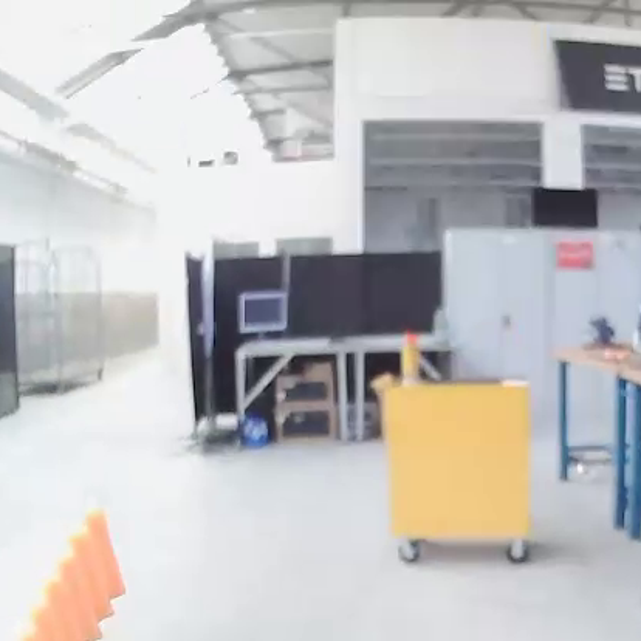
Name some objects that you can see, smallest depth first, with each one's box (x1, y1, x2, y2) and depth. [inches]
1. yellow tool cart: [381, 381, 530, 562]; 171.4 in
2. cardboard box: [276, 404, 338, 441]; 313.5 in
3. red sign: [556, 240, 595, 269]; 315.6 in
4. grey metal cabinet: [443, 229, 641, 430]; 317.9 in
5. cardboard box: [276, 362, 336, 404]; 318.1 in
6. black partition panel: [212, 257, 283, 413]; 319.6 in
7. computer monitor: [238, 291, 288, 333]; 320.8 in
8. black partition panel: [286, 255, 367, 338]; 325.6 in
9. black partition panel: [364, 252, 441, 334]; 327.4 in

